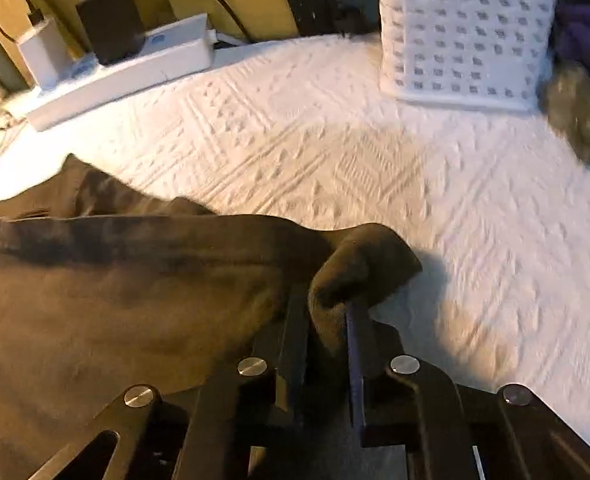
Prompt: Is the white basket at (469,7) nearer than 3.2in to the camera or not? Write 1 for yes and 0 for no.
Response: 0

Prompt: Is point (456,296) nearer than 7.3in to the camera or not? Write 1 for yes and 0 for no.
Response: 1

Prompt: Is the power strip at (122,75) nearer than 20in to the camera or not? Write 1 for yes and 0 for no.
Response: 1

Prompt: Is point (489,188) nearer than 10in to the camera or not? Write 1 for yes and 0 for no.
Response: 1

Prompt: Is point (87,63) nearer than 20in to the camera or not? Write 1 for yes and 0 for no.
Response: 1

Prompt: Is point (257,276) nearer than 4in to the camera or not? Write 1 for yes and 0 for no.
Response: 0

